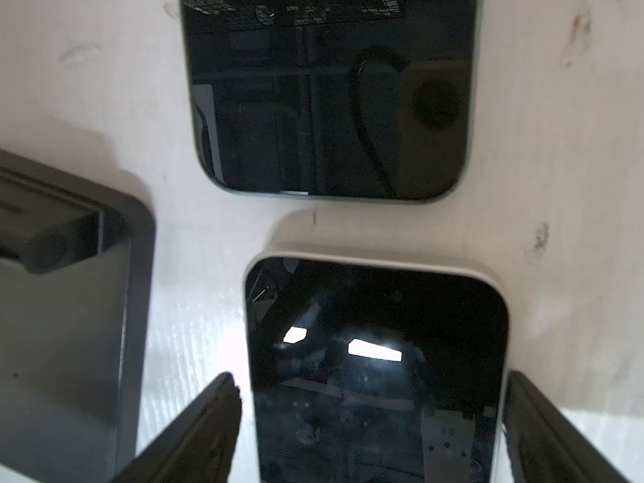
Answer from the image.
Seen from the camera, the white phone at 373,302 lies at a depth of 0.09m.
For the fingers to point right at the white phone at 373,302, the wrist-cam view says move up.
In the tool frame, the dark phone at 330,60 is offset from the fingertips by 0.01m to the left, 0.08m up and 0.02m forward.
